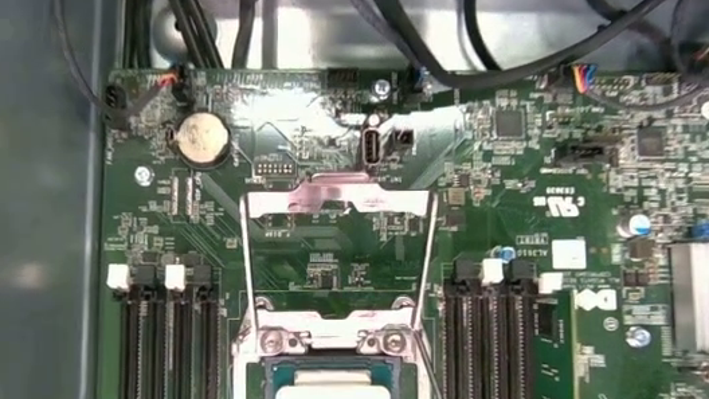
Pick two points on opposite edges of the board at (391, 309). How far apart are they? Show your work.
Physical size ~ 22.4 cm
Endpoints: (101, 306), (671, 312)
Apparent size = sqrt((671 - 101)**2 + (312 - 306)**2) = 570 px
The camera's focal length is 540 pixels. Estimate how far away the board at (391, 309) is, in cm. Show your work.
Distance from the camera = focal length * physical size / apparent size = 540 * 22.4 / 570 = 21.2 cm
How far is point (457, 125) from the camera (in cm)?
21.5
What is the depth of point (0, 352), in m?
0.144
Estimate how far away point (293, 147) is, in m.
0.213
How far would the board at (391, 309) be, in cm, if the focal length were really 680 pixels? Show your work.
Distance from the camera = focal length * physical size / apparent size = 680 * 22.4 / 570 = 26.7 cm
